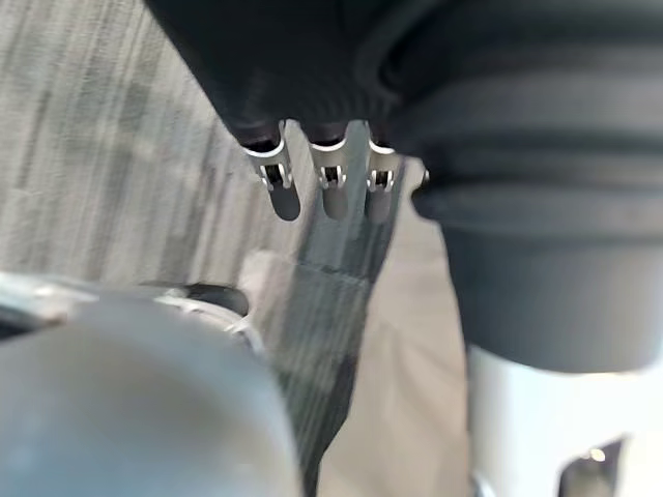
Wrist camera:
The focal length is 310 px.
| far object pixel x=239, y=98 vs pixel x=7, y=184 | pixel x=7, y=184 |
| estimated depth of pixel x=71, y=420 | 11.3 centimeters |
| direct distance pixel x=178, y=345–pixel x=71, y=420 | 5.2 centimeters |
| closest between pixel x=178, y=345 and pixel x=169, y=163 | pixel x=178, y=345 |
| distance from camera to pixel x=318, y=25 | 5.4 centimeters |
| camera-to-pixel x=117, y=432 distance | 11.8 centimeters |
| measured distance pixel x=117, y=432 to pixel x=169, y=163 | 53.7 centimeters |
